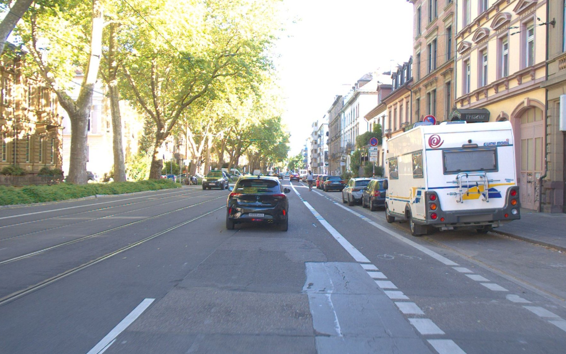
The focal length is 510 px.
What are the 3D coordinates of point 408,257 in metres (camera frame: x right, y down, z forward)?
(2.49, 1.51, 10.10)

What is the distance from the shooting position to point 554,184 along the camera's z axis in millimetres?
18542

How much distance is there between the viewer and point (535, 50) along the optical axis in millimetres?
20112

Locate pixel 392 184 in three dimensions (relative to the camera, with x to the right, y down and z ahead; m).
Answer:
(3.54, 0.22, 16.55)

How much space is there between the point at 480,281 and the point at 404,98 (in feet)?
121

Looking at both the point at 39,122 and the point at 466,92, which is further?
the point at 39,122

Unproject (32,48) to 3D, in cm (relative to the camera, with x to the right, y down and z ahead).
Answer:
(-1273, -624, 2644)

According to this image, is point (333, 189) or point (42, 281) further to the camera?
point (333, 189)

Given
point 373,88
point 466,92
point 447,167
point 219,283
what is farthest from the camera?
point 373,88

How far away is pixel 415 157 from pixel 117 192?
24.5m

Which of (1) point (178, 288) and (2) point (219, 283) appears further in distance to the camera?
(2) point (219, 283)

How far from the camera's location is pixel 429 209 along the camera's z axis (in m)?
12.1

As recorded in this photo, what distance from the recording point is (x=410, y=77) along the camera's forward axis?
139 feet

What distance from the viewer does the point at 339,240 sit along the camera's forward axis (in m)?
12.3

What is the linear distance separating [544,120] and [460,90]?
9.97 meters

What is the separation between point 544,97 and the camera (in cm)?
1947

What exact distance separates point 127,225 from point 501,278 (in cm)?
1014

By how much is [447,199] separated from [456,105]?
1926 centimetres

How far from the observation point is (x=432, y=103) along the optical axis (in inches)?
1379

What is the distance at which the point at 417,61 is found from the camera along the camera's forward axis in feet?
129

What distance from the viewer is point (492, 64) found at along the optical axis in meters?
24.5

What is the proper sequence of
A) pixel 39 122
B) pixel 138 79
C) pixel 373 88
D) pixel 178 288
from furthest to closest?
pixel 373 88, pixel 138 79, pixel 39 122, pixel 178 288

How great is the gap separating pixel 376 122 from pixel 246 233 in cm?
4538
